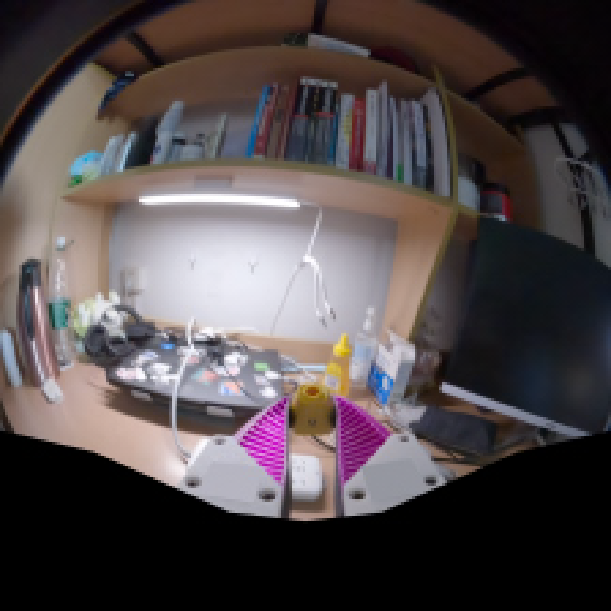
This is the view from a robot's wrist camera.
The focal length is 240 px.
**Say how far the surface at x=486, y=249 is from the surface at x=238, y=369. Tell me briefly.**
Somewhere around 55.1 cm.

**Say how far the surface at x=233, y=353 is from the surface at x=274, y=388. Tell me briefly.**
Somewhere around 16.9 cm.

**Say how far the surface at x=159, y=255 is from the surface at x=151, y=440. Tell me briefly.**
Somewhere around 64.3 cm.

